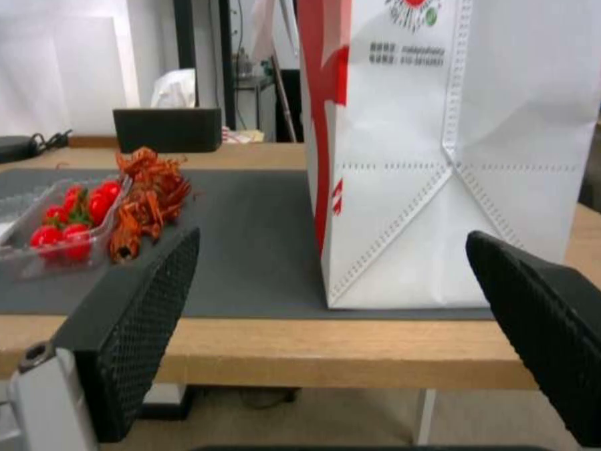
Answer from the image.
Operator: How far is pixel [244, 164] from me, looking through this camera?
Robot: Roughly 68.4 centimetres.
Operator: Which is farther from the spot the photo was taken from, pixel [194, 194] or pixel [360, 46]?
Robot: I'd go with pixel [194, 194].
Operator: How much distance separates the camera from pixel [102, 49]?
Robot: That's 78.0 centimetres.
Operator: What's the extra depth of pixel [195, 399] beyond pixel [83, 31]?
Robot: 37.2 centimetres more distance.
